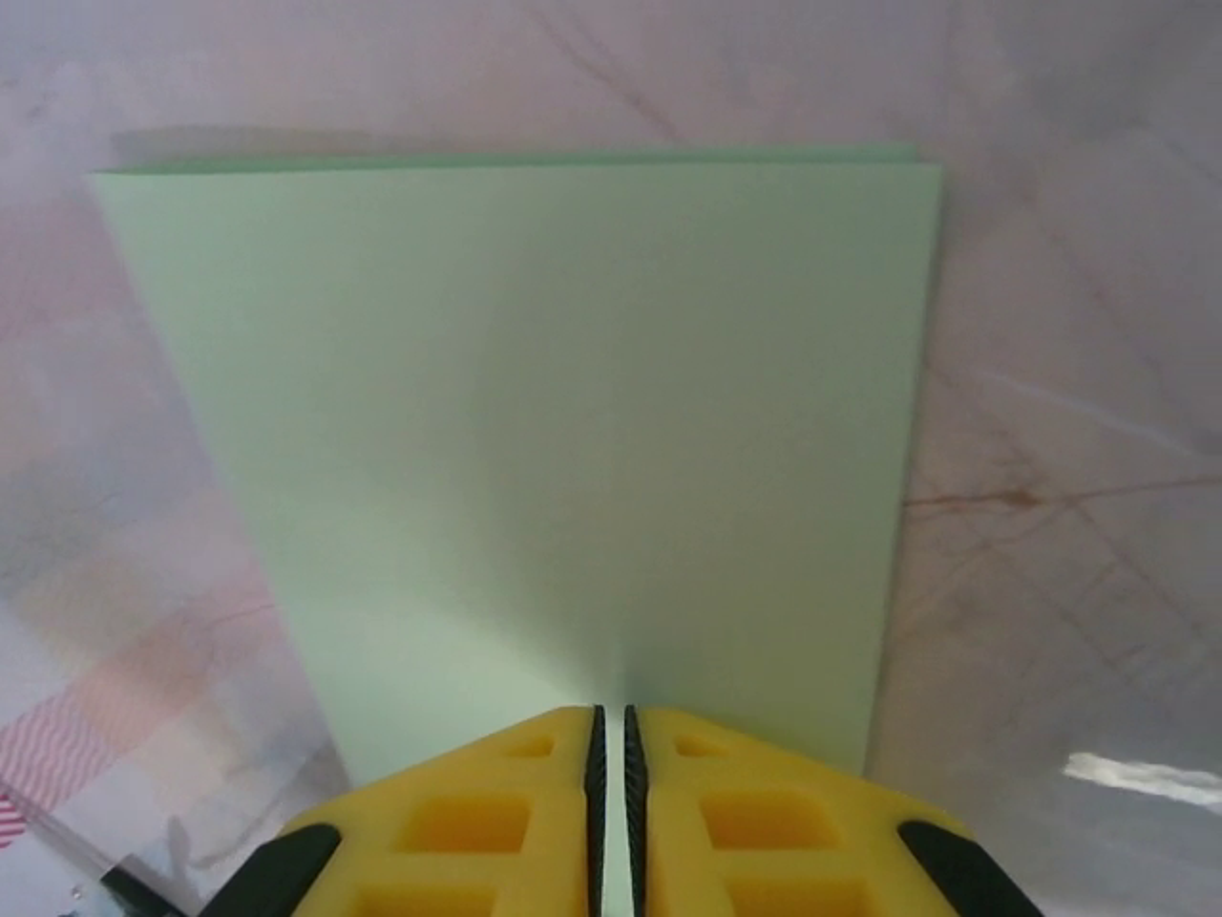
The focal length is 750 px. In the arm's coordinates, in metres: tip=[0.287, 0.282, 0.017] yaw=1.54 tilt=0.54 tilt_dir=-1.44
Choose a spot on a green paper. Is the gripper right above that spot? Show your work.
Green paper: pixel (558, 430)
Where the gripper would land: (630, 720)
Gap right in the image ≈ -0.007 m
Gap up in the image ≈ 0.041 m
Image right, in the arm's axes = (cos(yaw), sin(yaw)) = (cos(1.54), sin(1.54)) = (0.031, 1.000)
Image up, in the arm's axes = (-sin(yaw), cos(yaw)) = (-1.000, 0.031)
Move = gap right * image right + gap up * image up = -0.007 * (0.031, 1.000) + 0.041 * (-1.000, 0.031) = (-0.041, -0.006) m
Goal = tip + move = (0.287, 0.282) + (-0.041, -0.006) = (0.246, 0.276) m
Distance to move = sqrt((-0.041)^2 + (-0.006)^2) = 0.041 m
Lined up (within 0.02 m)? 0.041 >= 0.02, so no
